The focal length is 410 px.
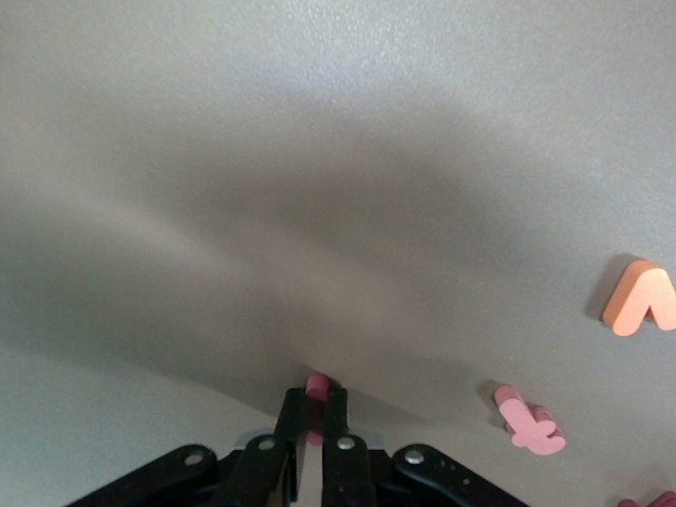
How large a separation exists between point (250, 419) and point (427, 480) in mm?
88

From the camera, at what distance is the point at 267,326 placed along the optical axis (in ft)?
0.489

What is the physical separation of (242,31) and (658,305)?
157 mm

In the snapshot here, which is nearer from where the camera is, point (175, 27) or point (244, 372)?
point (175, 27)

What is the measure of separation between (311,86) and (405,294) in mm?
74

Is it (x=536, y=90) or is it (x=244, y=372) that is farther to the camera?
(x=244, y=372)

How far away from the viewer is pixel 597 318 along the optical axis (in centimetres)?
14.5

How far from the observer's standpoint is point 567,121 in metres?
0.121

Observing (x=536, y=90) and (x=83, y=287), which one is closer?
(x=536, y=90)

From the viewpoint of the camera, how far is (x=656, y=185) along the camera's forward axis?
0.419ft

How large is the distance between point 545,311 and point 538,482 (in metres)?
0.084

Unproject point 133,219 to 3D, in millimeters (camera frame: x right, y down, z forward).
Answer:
(-69, -13, 135)

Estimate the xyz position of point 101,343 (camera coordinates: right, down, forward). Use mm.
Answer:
(-91, 32, 154)

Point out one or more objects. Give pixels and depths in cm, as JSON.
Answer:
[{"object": "salmon letter", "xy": [528, 421], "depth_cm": 15.5}]

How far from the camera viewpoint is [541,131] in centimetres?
12.2

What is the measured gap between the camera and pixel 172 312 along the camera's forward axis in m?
0.148

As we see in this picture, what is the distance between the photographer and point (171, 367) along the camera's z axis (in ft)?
0.514

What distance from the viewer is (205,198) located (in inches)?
5.20
